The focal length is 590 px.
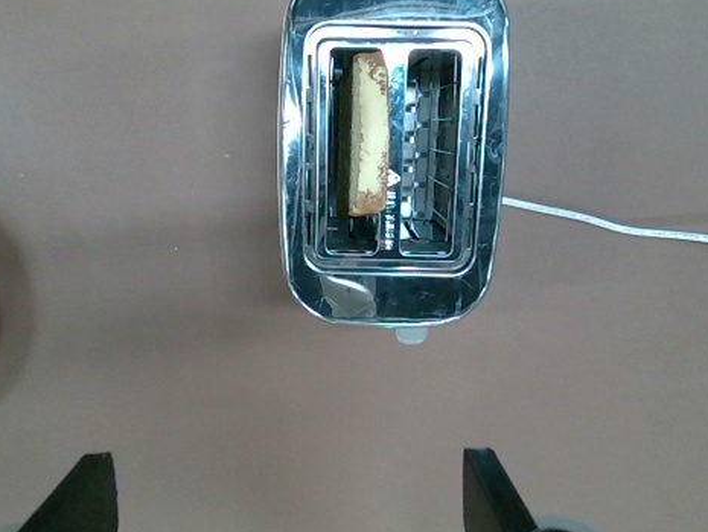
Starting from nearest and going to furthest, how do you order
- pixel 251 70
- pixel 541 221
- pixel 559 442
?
pixel 251 70 → pixel 541 221 → pixel 559 442

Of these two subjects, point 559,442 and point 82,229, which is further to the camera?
point 559,442

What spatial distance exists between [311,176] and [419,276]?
0.340ft

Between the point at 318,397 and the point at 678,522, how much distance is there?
16.83 inches

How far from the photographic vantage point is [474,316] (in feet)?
2.027

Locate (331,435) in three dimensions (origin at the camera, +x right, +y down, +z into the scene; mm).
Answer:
(-25, 184, 646)

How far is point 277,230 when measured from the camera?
0.593 m

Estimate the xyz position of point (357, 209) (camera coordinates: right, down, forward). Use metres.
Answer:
(0.002, -0.036, 0.379)

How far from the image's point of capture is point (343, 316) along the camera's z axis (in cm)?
42.6

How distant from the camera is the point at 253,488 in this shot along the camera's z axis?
2.166 ft

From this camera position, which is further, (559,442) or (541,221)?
(559,442)

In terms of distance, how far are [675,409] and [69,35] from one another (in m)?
0.729

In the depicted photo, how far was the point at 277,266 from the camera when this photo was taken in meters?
0.602

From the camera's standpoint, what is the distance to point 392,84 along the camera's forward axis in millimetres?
394

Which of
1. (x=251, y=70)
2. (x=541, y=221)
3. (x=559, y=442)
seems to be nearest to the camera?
(x=251, y=70)

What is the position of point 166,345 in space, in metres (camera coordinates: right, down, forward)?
(-0.199, 0.084, 0.620)

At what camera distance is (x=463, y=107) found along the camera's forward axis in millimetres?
401

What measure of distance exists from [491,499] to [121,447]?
61.3cm

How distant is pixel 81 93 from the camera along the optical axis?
558 millimetres

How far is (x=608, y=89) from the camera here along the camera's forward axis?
56.6cm

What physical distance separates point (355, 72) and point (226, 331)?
1.128 feet

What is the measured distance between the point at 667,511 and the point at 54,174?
0.752m
